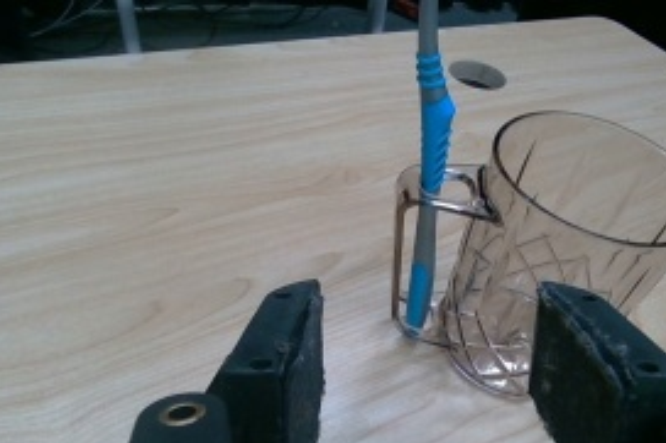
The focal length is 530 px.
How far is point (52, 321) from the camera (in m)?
0.227
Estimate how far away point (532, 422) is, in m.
0.231
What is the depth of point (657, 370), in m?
0.072
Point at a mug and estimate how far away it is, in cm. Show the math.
Pixel: (583, 209)
Endpoints: (404, 332), (643, 137)
Apparent size = √((643 - 404)² + (332 - 137)²) = 308 px
Real size ≈ 12.6 cm
Distance = focal length × real size / apparent size = 530 × 12.6 / 308 = 21.7 cm
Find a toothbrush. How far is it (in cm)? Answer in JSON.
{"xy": [437, 104], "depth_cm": 16.8}
